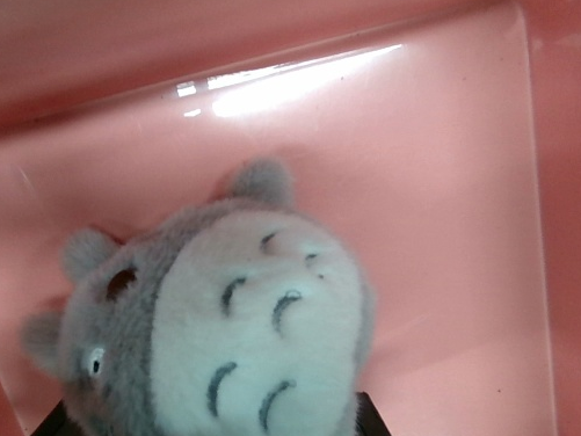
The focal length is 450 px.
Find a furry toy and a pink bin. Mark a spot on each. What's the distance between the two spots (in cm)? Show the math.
Furry toy: pixel (205, 348), depth ≈ 9.7 cm
Pink bin: pixel (59, 95), depth ≈ 14.1 cm
Offset in the image plane ≈ 8.5 cm
Depth offset = 14.1 - 9.7 = 4.4 cm
Distance = √(offset in the image plane² + depth offset²) = √(8.5² + 4.4²) = 9.6 cm
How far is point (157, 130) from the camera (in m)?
0.153
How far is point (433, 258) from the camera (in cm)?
17.1
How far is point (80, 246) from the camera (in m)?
0.152
